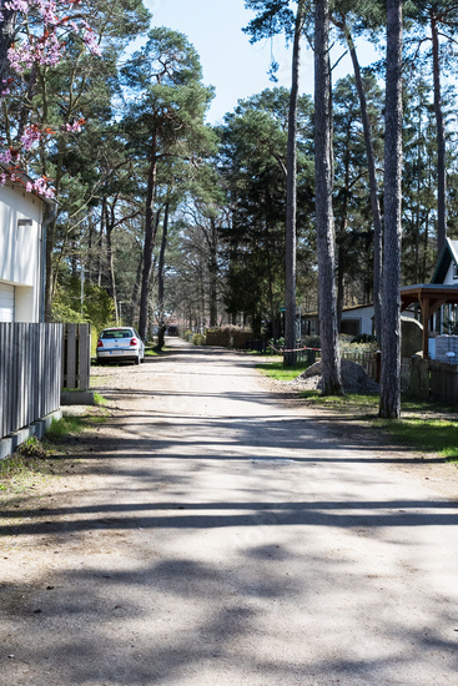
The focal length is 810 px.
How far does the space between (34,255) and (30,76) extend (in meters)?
10.6

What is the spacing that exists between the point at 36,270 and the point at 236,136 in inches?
1148

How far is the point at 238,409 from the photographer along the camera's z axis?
16.1 meters

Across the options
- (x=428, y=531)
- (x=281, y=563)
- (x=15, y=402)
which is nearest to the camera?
(x=281, y=563)

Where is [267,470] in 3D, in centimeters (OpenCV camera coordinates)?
(42, 140, 906)

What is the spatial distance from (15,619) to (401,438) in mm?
8907

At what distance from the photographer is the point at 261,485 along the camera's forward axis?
26.8 feet

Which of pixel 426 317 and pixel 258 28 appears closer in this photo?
pixel 258 28

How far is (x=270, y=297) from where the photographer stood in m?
51.8

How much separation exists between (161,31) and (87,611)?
3397 centimetres

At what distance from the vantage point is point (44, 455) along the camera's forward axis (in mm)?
9395

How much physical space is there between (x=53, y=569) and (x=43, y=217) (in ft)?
37.2

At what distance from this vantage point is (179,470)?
885 cm

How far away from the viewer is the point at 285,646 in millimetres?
4135

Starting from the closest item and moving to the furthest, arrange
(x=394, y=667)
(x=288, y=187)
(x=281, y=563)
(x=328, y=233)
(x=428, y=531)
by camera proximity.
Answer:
(x=394, y=667) < (x=281, y=563) < (x=428, y=531) < (x=328, y=233) < (x=288, y=187)

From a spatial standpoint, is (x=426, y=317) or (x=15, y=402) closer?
(x=15, y=402)

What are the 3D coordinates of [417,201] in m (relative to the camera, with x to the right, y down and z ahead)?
(10.89, -8.25, 47.47)

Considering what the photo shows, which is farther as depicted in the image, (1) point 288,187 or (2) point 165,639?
(1) point 288,187

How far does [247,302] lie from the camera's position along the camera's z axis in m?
52.0

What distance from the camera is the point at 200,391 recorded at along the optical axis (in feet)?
66.5

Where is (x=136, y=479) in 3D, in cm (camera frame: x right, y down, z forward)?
(-94, 138, 830)

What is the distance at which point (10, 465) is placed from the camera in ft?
27.5

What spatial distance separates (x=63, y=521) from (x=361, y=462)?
4.70 m
